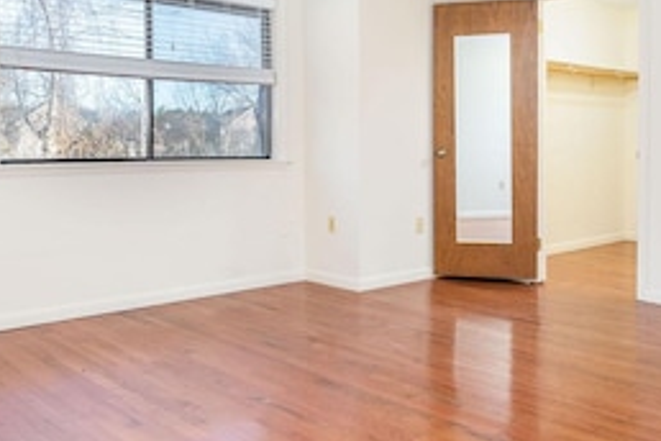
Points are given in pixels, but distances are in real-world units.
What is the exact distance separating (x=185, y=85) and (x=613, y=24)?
4.26m

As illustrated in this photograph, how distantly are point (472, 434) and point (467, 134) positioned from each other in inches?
122

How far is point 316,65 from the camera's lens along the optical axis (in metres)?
5.15

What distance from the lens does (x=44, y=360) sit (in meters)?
3.59

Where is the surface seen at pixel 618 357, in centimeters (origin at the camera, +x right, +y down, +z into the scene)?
(137, 64, 330)

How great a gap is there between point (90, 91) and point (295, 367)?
84.7 inches

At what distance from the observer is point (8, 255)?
163 inches

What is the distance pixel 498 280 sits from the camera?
17.1 ft

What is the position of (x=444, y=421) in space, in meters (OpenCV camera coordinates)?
(0.43, 0.72, 2.62)

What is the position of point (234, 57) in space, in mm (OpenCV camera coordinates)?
(-627, -1119, 4939)

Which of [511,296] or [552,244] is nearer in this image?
[511,296]

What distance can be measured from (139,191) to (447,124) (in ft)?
7.24

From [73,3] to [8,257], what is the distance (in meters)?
1.47

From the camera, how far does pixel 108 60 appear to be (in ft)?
14.3

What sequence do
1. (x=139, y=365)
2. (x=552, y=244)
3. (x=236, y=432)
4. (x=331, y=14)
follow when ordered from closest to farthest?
(x=236, y=432)
(x=139, y=365)
(x=331, y=14)
(x=552, y=244)

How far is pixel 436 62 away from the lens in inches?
207

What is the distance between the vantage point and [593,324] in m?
3.91

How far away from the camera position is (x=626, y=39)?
6782 millimetres

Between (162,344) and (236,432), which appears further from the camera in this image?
(162,344)

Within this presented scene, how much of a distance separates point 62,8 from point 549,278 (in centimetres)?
371

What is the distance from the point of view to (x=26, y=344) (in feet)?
12.7

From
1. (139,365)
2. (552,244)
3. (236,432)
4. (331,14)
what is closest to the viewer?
(236,432)

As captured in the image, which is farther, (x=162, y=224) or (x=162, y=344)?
(x=162, y=224)
